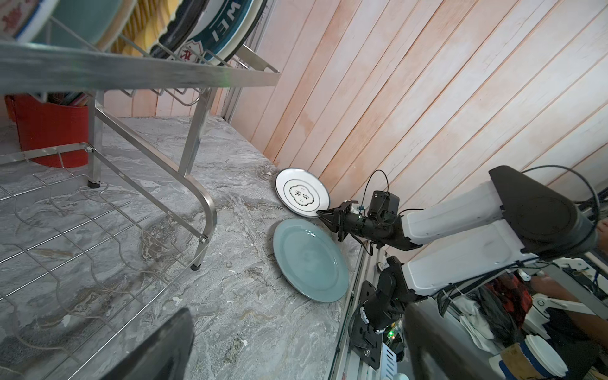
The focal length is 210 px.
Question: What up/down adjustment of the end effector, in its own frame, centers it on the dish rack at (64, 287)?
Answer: The up/down offset of the dish rack at (64, 287) from the tool axis, in the end effector's frame, is 5.3 in down.

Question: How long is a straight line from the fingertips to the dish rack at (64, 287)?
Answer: The fingertips are 14.0 in from the dish rack at (64, 287).

